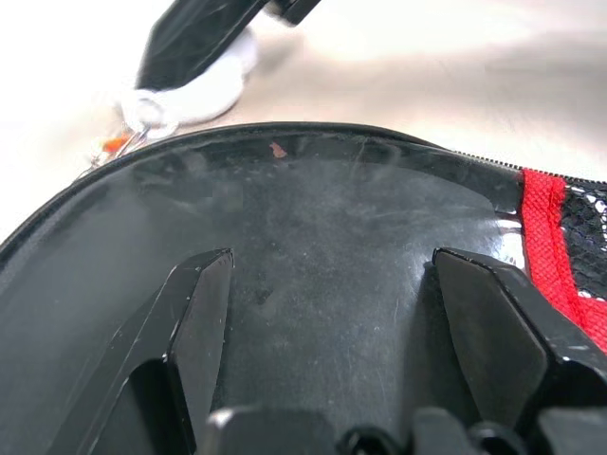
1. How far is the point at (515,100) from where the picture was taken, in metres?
0.17 metres.
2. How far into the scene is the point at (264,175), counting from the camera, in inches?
5 inches.
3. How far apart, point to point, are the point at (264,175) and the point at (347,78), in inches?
4 inches.
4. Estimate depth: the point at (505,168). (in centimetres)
12 centimetres.
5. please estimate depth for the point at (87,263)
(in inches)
5 inches.
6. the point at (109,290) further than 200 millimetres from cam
No.
